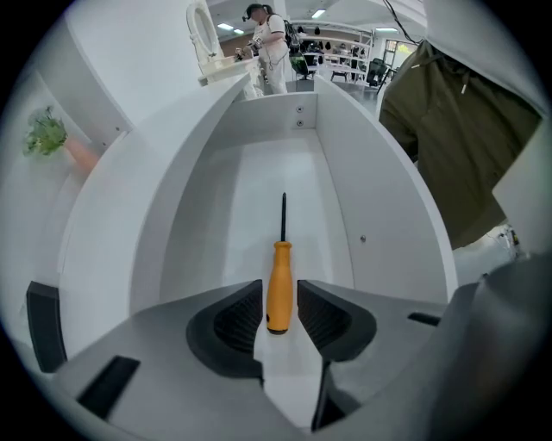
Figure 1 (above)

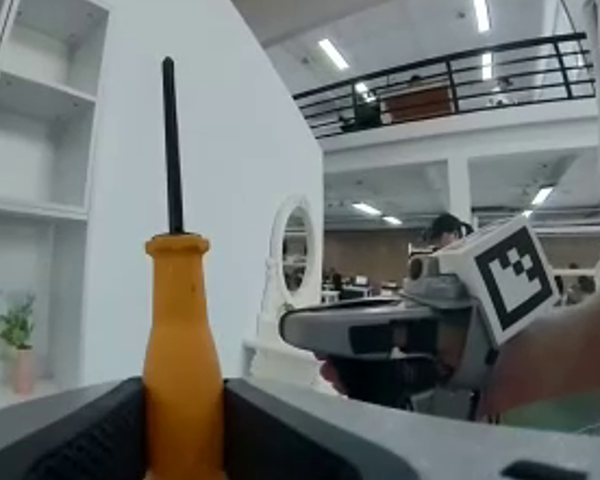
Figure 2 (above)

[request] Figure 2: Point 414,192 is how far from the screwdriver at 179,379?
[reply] 674.4 centimeters.
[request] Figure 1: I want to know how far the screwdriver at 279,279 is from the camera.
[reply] 12.4 centimeters.
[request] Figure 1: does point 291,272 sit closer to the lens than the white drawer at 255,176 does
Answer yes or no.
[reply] Yes.
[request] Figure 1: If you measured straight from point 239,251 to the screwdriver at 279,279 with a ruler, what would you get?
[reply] 6.5 centimeters.
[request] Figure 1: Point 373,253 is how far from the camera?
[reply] 9.6 centimeters.
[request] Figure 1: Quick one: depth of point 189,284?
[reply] 14.6 centimeters.
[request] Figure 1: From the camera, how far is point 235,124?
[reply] 24.4 centimeters.
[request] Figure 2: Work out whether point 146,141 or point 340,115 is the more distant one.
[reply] Point 340,115.
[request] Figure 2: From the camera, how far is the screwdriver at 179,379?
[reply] 9.5 centimeters.
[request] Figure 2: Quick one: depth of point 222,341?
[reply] 151.9 centimeters.
